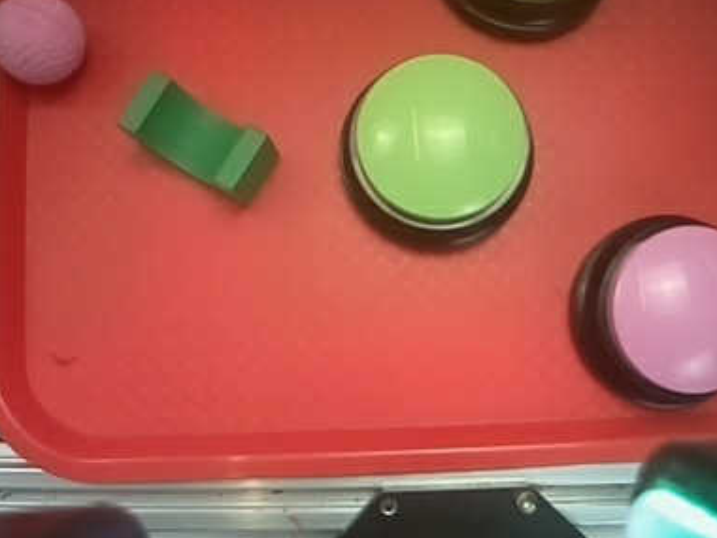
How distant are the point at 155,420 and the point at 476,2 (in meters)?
0.24

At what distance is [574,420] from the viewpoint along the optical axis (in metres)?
0.27

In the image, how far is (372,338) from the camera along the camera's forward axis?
11.24 inches

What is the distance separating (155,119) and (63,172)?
6.6 cm

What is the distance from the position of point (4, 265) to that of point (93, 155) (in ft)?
0.21

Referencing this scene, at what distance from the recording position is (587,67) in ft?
0.97

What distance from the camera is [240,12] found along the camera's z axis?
31.3cm

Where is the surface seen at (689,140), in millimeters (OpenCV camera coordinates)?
(157, -62, 288)

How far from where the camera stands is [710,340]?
23.7 cm

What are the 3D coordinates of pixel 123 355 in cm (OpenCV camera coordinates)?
(-10.9, 4.0, 29.2)

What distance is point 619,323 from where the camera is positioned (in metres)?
0.24

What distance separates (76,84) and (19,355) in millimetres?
133

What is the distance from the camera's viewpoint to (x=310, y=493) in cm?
27.8

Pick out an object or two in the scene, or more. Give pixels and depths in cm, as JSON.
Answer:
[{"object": "green block", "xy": [200, 134], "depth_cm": 28.8}, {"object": "pink button", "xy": [689, 310], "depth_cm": 23.9}, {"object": "red tray", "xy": [208, 367], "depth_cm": 28.8}, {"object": "green button", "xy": [440, 146], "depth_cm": 26.9}, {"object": "pink ball", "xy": [36, 36], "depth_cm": 27.8}]

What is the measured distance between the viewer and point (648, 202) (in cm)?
28.5
